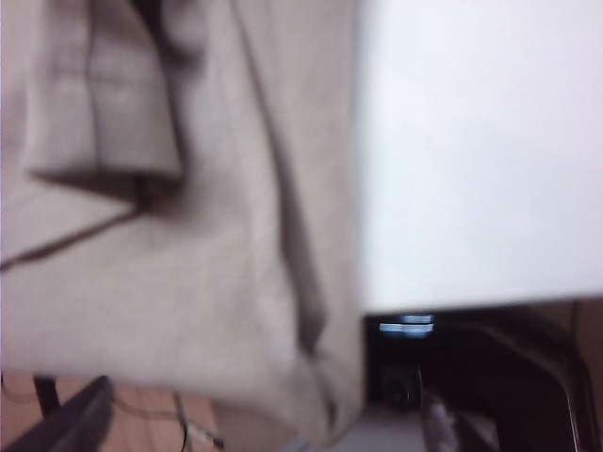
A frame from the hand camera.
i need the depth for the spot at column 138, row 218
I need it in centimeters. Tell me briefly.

The spot at column 138, row 218 has a depth from the camera of 13.9 cm.

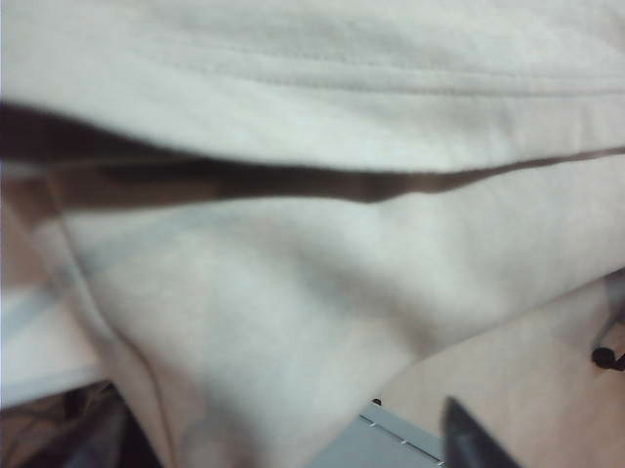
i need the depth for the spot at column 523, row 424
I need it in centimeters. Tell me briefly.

The spot at column 523, row 424 has a depth from the camera of 121.3 cm.

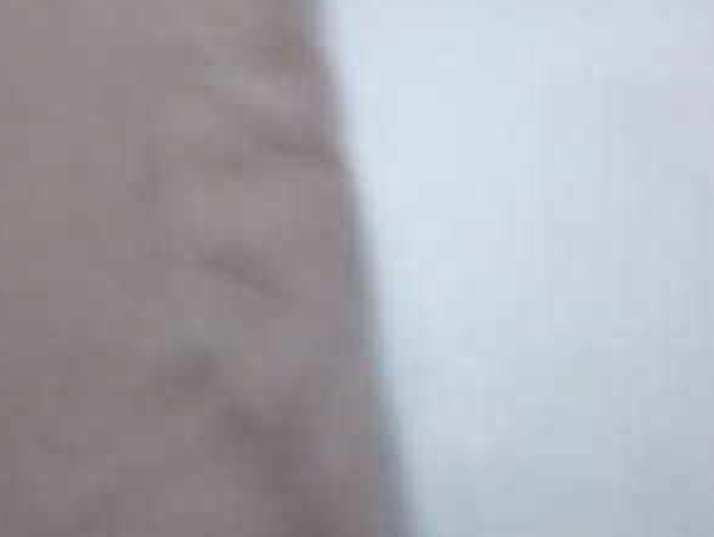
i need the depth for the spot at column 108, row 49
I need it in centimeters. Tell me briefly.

The spot at column 108, row 49 has a depth from the camera of 22.9 cm.

